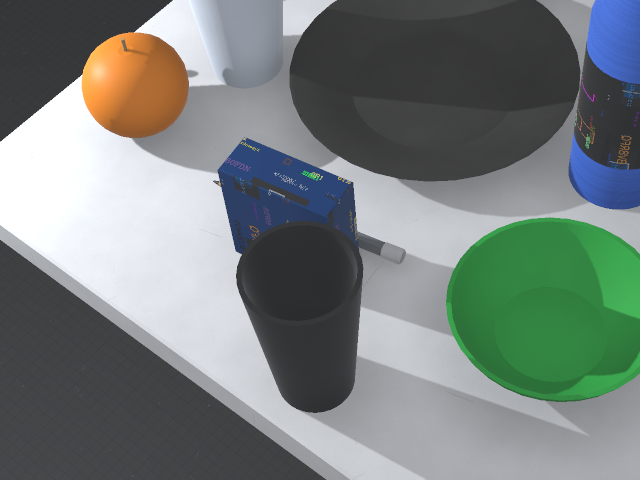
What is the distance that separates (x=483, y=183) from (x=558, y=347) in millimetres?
133

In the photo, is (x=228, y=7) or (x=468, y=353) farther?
(x=228, y=7)

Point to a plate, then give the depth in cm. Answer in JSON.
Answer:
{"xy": [434, 84], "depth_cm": 82.9}

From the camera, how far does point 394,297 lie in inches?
28.80

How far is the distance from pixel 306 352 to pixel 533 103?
0.925 feet

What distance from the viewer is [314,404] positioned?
67.8 centimetres

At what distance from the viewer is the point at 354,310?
614mm

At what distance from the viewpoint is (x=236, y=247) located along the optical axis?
2.479ft

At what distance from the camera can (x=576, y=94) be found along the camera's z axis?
0.79m

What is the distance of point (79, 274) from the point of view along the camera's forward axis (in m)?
0.76

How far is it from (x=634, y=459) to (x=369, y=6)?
1.256 feet

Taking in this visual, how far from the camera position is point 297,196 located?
0.68 m

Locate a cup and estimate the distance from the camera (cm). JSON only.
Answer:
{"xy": [301, 290], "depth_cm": 67.1}

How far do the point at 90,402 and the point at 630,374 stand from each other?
89.0 centimetres

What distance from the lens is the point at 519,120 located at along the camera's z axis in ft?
2.62

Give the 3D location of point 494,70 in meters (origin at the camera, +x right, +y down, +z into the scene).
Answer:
(0.122, -0.119, 0.833)

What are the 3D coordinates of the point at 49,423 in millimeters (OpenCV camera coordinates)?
(-319, 216, 1399)

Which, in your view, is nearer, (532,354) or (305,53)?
(532,354)

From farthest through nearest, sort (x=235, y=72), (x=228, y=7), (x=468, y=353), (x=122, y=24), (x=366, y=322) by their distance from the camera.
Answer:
(x=122, y=24), (x=235, y=72), (x=228, y=7), (x=366, y=322), (x=468, y=353)
